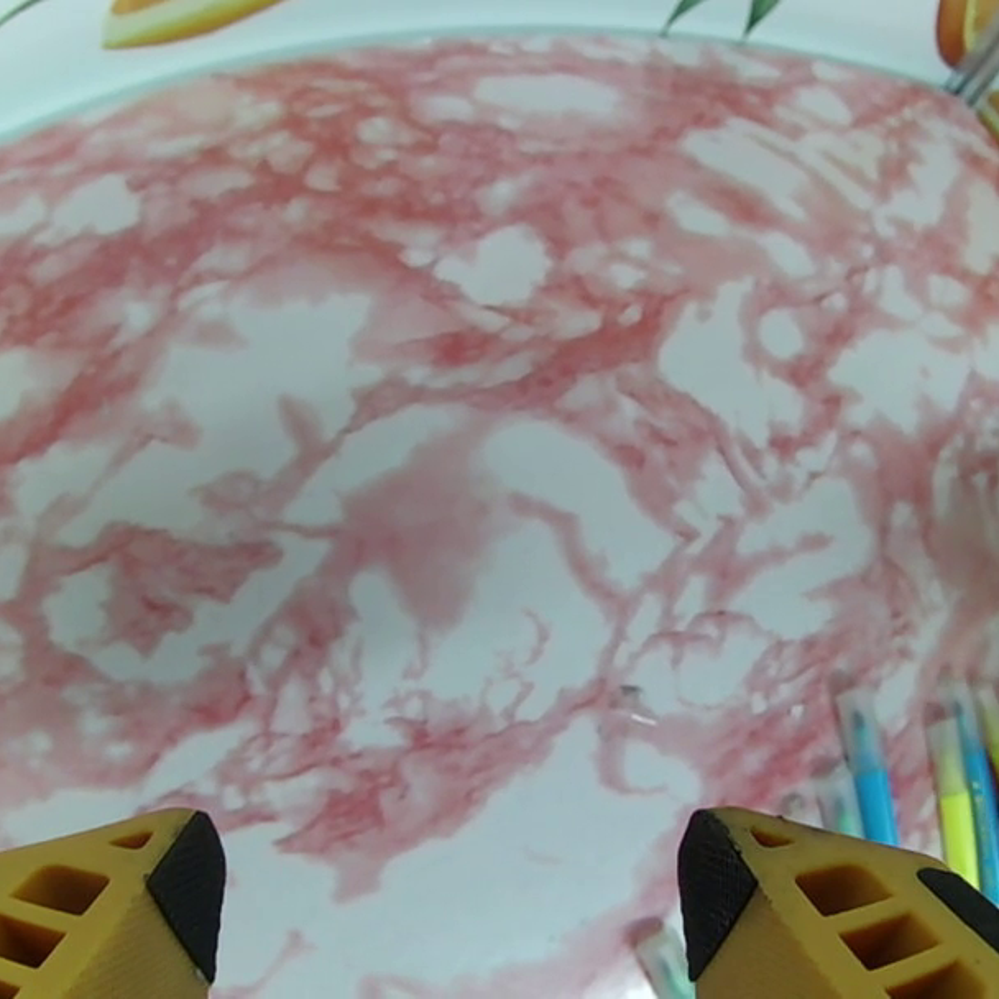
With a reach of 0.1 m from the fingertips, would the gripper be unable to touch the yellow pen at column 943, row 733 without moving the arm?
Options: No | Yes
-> Yes
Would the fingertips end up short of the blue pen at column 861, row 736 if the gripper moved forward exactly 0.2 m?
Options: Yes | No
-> No
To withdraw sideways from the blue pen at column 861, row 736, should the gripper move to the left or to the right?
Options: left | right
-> left
